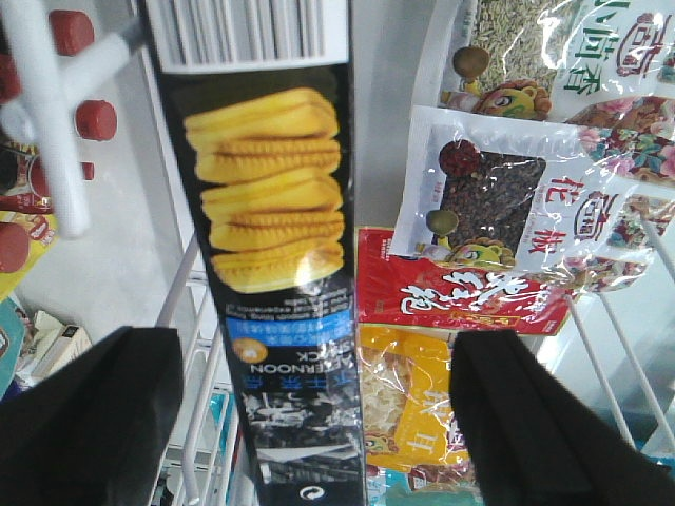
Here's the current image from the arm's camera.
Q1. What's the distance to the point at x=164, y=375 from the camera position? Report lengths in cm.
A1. Approximately 10.2 cm.

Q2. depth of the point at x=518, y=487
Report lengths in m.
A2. 0.077 m, roughly.

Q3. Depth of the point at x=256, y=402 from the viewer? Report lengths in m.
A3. That's 0.130 m.

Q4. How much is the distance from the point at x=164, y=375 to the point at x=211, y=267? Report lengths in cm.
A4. I'd say 2.4 cm.

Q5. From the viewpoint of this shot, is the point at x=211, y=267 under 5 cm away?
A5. no

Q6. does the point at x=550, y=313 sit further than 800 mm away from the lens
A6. no

